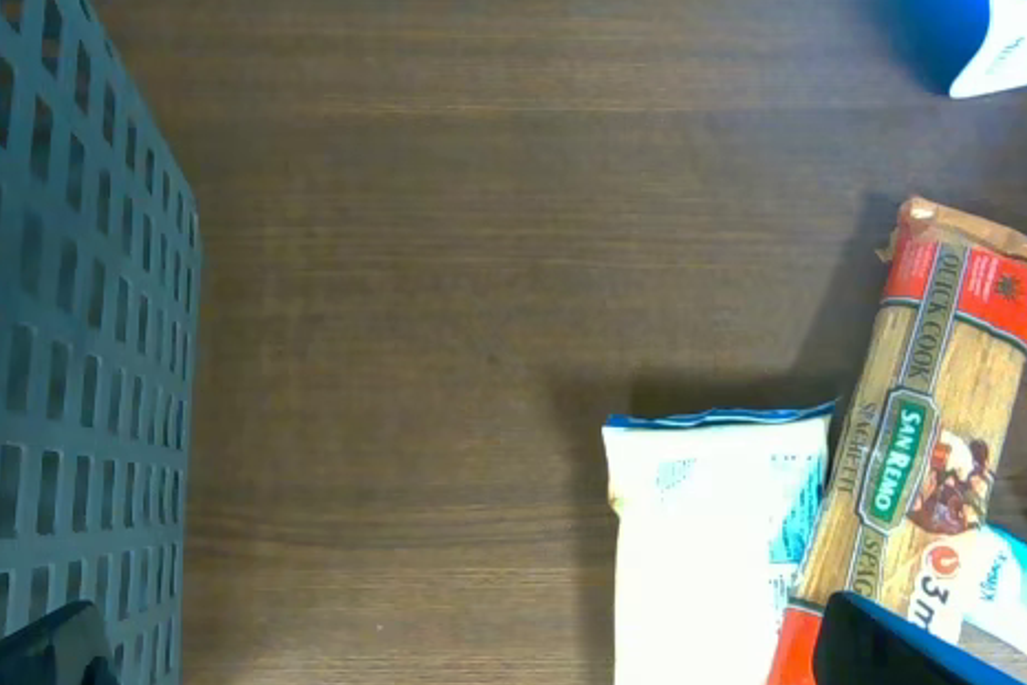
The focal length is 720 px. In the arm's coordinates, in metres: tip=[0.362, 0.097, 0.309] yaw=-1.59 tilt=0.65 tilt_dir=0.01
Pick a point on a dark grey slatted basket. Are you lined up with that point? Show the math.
Dark grey slatted basket: at (16, 490)
Going straight down, the gripper lands at: (476, 552)
Offset right in the picture ≈ -0.130 m
Offset up in the picture ≈ 0.023 m
Picture right, in the arm's axes = (cos(yaw), sin(yaw)) = (cos(-1.59), sin(-1.59)) = (-0.019, -1.000)
Picture up, in the arm's axes = (-sin(yaw), cos(yaw)) = (1.000, -0.019)
Move = offset right × picture right + offset up × picture up = -0.130 × (-0.019, -1.000) + 0.023 × (1.000, -0.019) = (0.025, 0.130) m
Goal = tip + move = (0.362, 0.097) + (0.025, 0.130) = (0.387, 0.227) m
Length of the move = √(0.025² + 0.130²) = 0.132 m
Lined up (within 0.02 m)? 0.132 ≥ 0.02, so no
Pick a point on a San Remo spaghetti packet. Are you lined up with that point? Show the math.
San Remo spaghetti packet: at (966, 283)
Going straight down, the gripper lands at: (476, 552)
Offset right in the picture ≈ 0.275 m
Offset up in the picture ≈ 0.151 m
Picture right, in the arm's axes = (cos(yaw), sin(yaw)) = (cos(-1.59), sin(-1.59)) = (-0.019, -1.000)
Picture up, in the arm's axes = (-sin(yaw), cos(yaw)) = (1.000, -0.019)
Move = offset right × picture right + offset up × picture up = 0.275 × (-0.019, -1.000) + 0.151 × (1.000, -0.019) = (0.146, -0.278) m
Goal = tip + move = (0.362, 0.097) + (0.146, -0.278) = (0.508, -0.181) m
Length of the move = √(0.146² + (-0.278)²) = 0.314 m
Lined up (within 0.02 m)? 0.314 ≥ 0.02, so no
